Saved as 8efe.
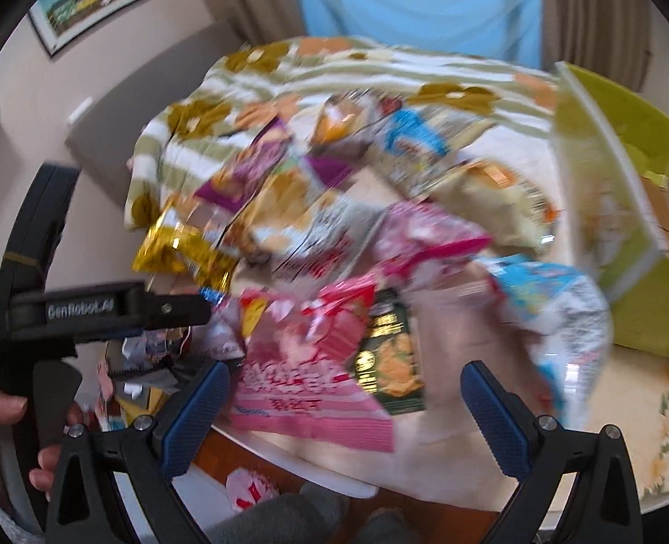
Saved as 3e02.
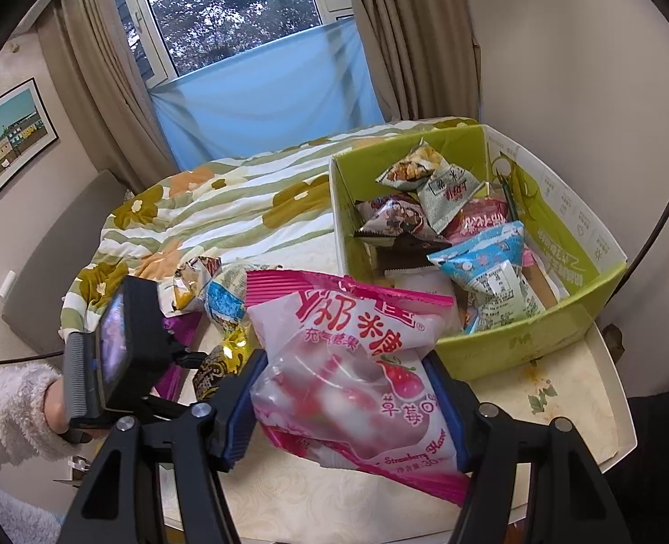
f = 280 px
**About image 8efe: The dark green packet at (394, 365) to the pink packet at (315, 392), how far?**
6.5 cm

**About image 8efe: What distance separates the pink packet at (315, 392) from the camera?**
15.4 cm

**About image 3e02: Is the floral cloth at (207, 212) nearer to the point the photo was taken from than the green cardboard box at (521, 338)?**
no

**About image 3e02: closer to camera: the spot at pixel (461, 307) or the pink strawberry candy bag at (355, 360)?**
the pink strawberry candy bag at (355, 360)

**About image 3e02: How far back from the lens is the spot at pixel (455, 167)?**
30.7 cm

